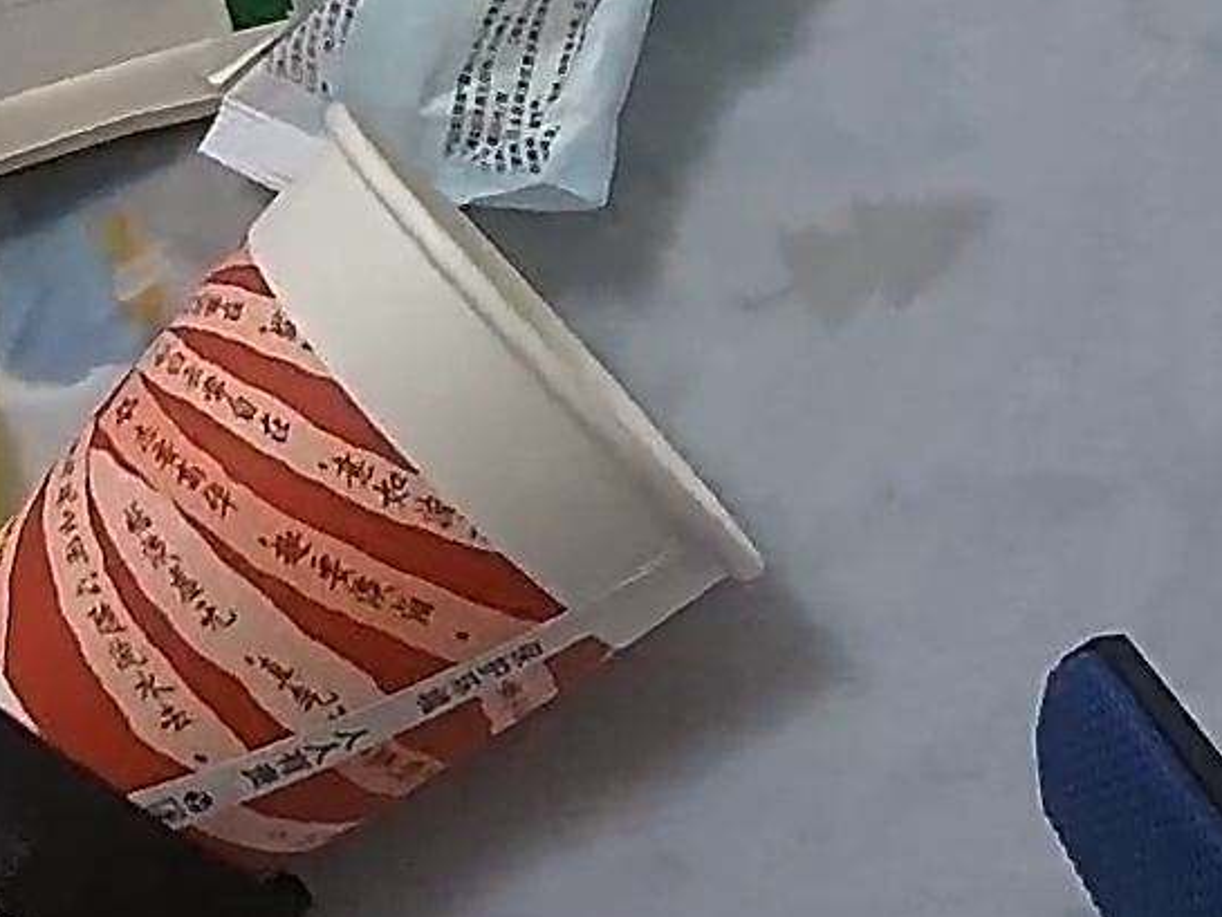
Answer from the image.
**Question:** If the photo were flipped vertically, which side would the paper cup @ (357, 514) be on, left or right?
**Answer:** left

**Question:** Which half of a mirrored copy of this photo contains the paper cup, right or left?
**Answer:** right

